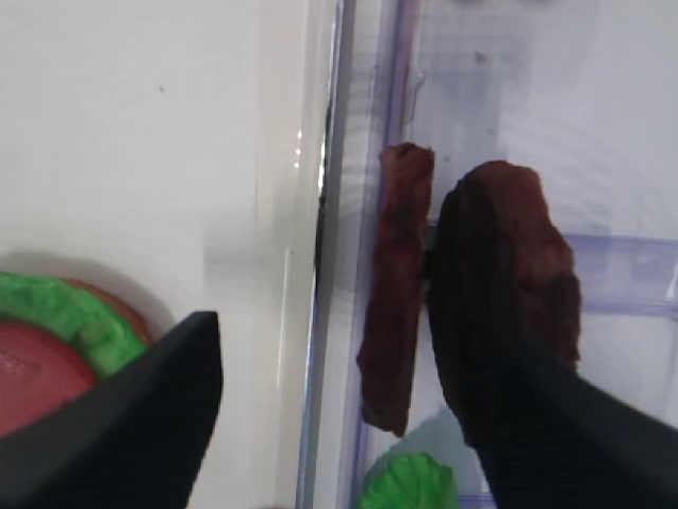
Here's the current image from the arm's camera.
does the camera sit more than 200 millimetres from the spot at pixel x=69, y=449 no
Where along the depth axis is the spot at pixel x=99, y=20, counting from the camera? Answer in a sentence. From the lens, the spot at pixel x=99, y=20 is about 188 millimetres away.
Distance of the spot at pixel x=12, y=332 from the lens? Answer in a sentence. In camera coordinates, the spot at pixel x=12, y=332 has a depth of 182 millimetres.
What's the depth to the spot at pixel x=597, y=482? Tell me briefly. The depth at the spot at pixel x=597, y=482 is 64 millimetres.
Can you tell how far the spot at pixel x=233, y=229 is from the camera? Answer in a sentence. From where the picture was taken, the spot at pixel x=233, y=229 is about 210 millimetres away.
Looking at this photo, what's the depth of the spot at pixel x=243, y=474? Answer in a sentence. By my estimate, the spot at pixel x=243, y=474 is 236 millimetres from the camera.
